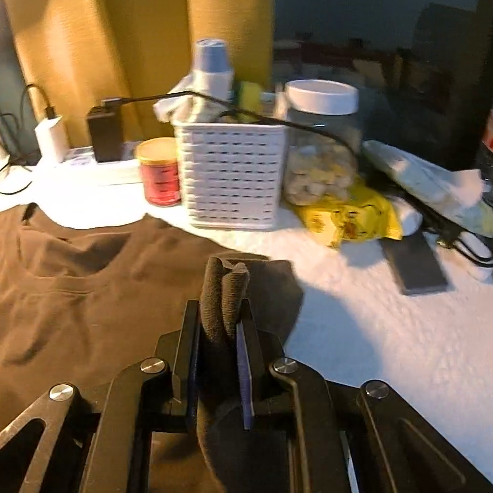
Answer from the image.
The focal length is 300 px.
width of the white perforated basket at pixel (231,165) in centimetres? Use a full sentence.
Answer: Side to side, the width of the white perforated basket at pixel (231,165) is about 9.2 cm.
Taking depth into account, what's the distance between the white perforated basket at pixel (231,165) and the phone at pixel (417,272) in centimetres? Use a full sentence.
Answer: Measured in 3D, the distance from the white perforated basket at pixel (231,165) to the phone at pixel (417,272) is 20.9 cm.
